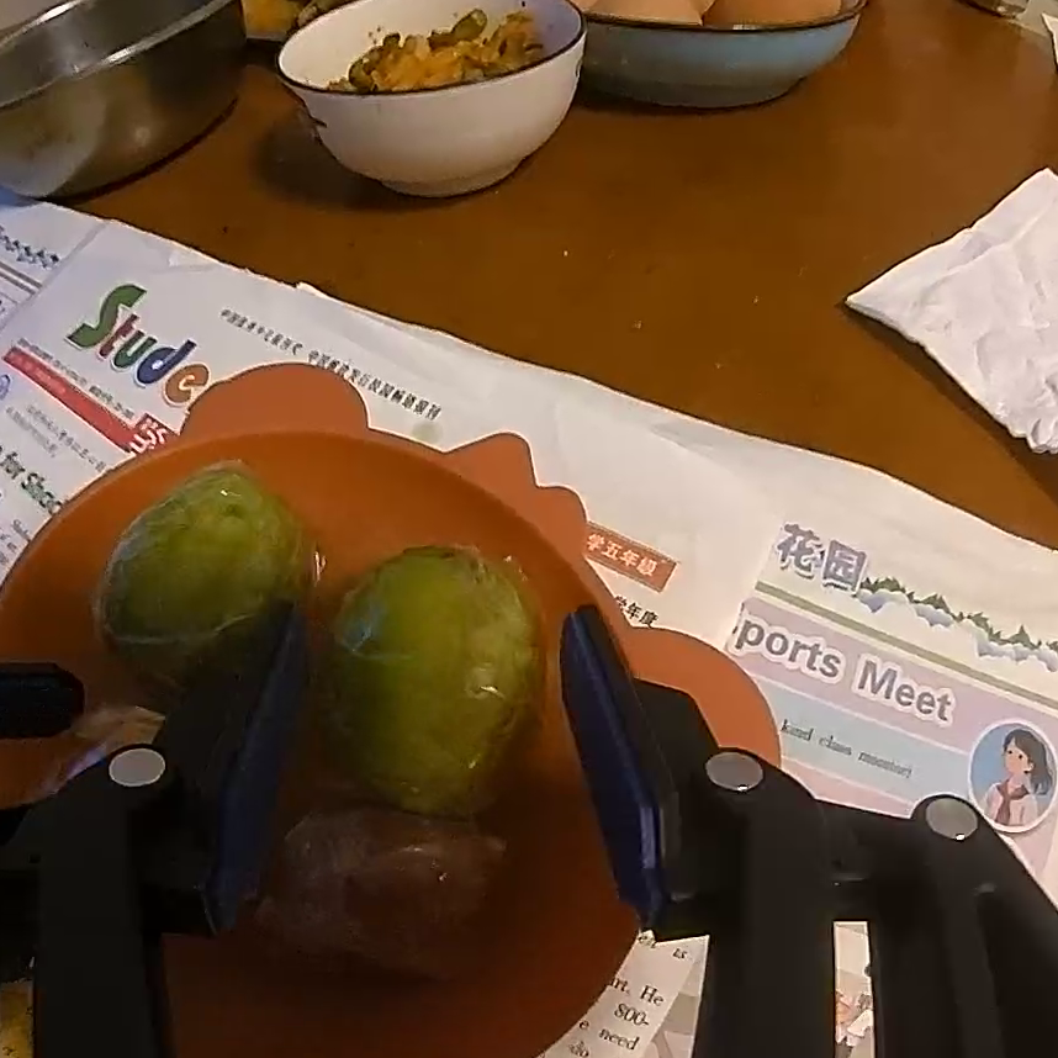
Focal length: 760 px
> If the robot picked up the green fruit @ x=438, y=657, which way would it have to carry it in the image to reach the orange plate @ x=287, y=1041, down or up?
Down
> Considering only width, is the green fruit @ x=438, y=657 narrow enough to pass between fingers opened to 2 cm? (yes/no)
No
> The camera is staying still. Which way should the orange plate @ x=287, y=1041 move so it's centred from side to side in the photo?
Right
